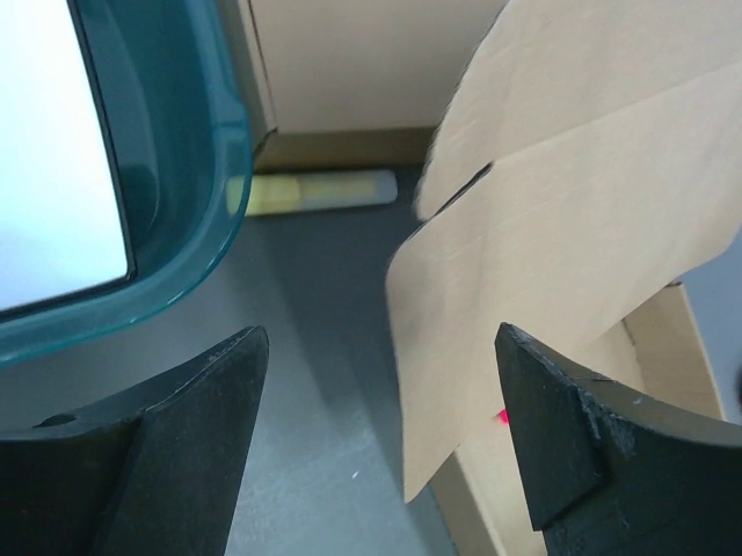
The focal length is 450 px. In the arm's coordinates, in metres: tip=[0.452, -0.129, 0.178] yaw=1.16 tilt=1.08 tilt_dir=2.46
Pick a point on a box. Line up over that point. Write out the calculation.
Box: at (346, 83)
Where the gripper would land: (274, 340)
Error right in the image ~ 0.021 m
Error up in the image ~ 0.143 m
Image right, in the arm's axes = (cos(yaw), sin(yaw)) = (cos(1.16), sin(1.16)) = (0.399, 0.917)
Image up, in the arm's axes = (-sin(yaw), cos(yaw)) = (-0.917, 0.399)
Move = error right * image right + error up * image up = 0.021 * (0.399, 0.917) + 0.143 * (-0.917, 0.399) = (-0.123, 0.076) m
New position = tip + move = (0.452, -0.129) + (-0.123, 0.076) = (0.329, -0.053) m
Distance to move = sqrt((-0.123)**2 + 0.076**2) = 0.145 m
Lined up to begin with (within 0.02 m)? 0.145 >= 0.02, so no
